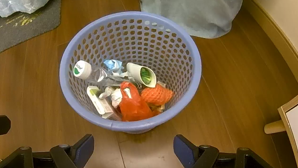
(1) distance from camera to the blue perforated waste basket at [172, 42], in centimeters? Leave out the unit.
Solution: 35.3
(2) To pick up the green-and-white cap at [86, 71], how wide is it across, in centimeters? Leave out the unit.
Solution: 3.6
